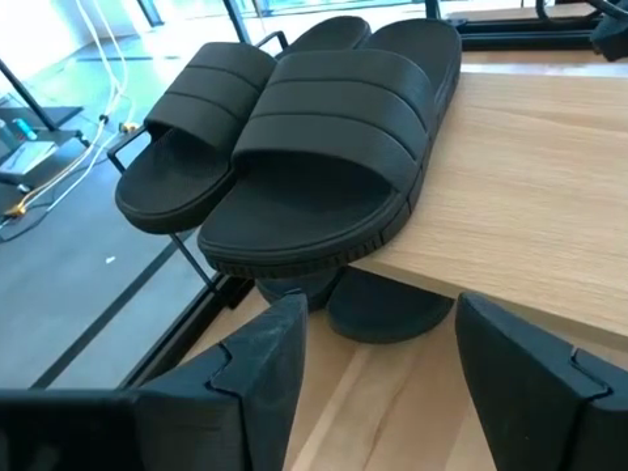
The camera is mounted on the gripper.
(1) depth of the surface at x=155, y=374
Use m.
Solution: roughly 0.37 meters
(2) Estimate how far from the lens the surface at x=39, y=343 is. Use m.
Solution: roughly 1.81 meters
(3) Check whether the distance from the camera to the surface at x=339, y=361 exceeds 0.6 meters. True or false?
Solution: false
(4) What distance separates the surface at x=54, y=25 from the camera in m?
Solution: roughly 3.95 meters
